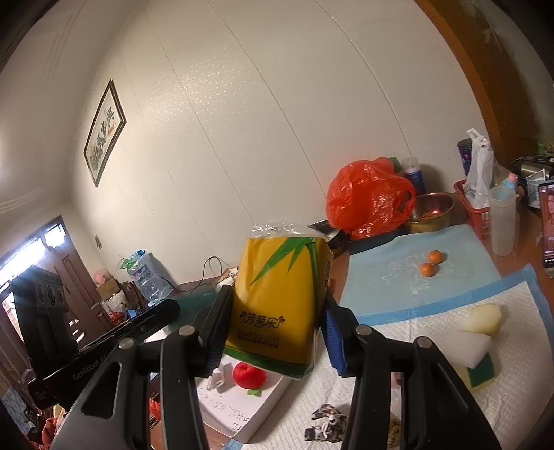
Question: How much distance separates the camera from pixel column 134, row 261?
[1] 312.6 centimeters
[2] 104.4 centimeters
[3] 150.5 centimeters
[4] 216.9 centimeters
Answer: 3

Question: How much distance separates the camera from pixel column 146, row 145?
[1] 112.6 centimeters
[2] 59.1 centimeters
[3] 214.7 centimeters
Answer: 1

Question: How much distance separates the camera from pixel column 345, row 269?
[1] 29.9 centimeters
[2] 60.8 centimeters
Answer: 2

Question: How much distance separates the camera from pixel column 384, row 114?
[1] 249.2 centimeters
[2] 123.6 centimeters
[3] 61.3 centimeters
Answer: 3

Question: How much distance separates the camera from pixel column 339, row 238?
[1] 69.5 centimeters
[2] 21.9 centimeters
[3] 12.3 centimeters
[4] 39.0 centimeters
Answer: 1

